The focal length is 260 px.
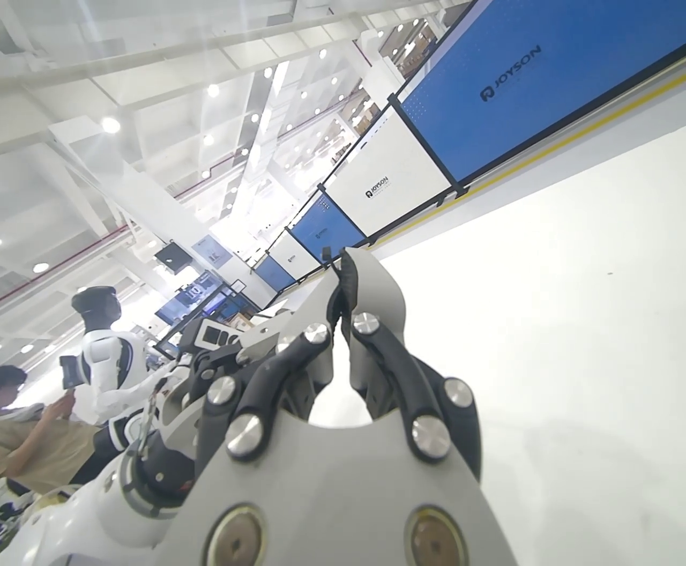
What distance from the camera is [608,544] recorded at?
0.391 ft

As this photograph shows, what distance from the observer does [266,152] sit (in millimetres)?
7793

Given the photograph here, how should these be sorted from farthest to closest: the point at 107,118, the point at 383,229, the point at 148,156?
the point at 148,156
the point at 107,118
the point at 383,229

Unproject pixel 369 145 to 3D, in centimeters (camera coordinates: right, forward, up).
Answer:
(23.8, 251.6, 130.6)

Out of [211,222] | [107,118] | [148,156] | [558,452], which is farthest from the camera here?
[211,222]

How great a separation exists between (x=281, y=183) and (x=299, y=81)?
3.321m

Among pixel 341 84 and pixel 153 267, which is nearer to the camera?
pixel 153 267

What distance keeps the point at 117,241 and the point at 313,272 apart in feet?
19.070

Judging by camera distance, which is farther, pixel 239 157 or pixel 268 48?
pixel 239 157

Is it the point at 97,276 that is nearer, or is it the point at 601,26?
the point at 601,26

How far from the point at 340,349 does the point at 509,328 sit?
1.001 feet

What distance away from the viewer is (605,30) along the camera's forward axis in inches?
54.62

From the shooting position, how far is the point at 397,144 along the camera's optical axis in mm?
2373

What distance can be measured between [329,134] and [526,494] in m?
9.465

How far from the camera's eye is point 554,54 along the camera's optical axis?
5.052 feet

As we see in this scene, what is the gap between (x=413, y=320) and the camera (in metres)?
0.380

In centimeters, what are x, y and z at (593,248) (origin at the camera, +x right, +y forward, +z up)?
(25.2, 24.8, 2.3)

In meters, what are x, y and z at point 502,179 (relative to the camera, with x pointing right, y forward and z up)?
(1.247, 1.934, 0.726)

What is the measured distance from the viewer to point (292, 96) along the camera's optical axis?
7.699m

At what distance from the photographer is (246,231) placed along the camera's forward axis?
23.773ft

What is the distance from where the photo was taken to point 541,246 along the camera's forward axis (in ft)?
0.986

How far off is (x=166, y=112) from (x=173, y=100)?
1.103 ft

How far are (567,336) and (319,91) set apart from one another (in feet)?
33.362
